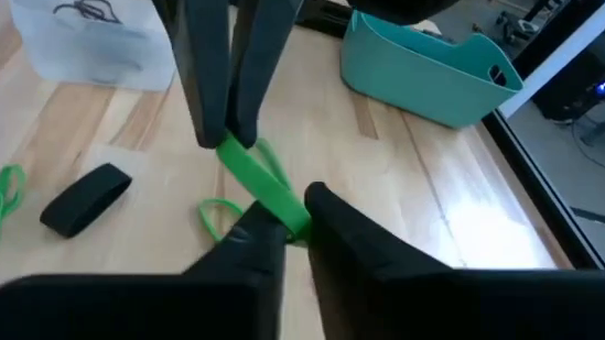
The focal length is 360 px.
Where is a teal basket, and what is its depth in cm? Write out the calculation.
Position in the image: (429, 76)
Endpoints: (342, 57), (518, 90)
Size in the image = √((518 - 342)² + (90 - 57)²) = 179 px
Actual size ≈ 20.0 cm
Distance from the camera = focal length × actual size / size in the image = 360 × 20.0 / 179 = 40.2 cm
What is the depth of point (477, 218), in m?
0.344
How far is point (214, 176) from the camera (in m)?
0.279
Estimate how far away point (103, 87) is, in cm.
30.4
